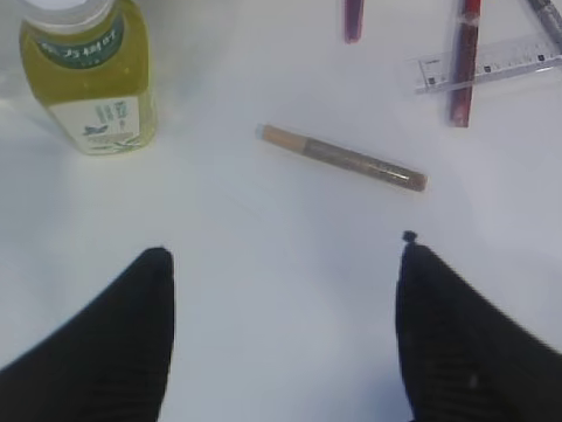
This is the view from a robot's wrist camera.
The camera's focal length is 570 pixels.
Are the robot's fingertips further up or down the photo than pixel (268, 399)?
Up.

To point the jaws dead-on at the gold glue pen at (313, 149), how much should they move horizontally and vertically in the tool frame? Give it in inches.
Right: 0.9 inches, down: 3.5 inches.

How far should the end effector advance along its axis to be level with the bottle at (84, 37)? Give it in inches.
About 5.3 inches.

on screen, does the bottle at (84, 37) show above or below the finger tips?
Above.

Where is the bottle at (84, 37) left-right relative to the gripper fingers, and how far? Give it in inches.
Left: 3.2 inches.

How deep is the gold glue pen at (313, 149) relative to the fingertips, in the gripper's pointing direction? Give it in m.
About 0.294 metres.

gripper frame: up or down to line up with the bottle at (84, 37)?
Up.

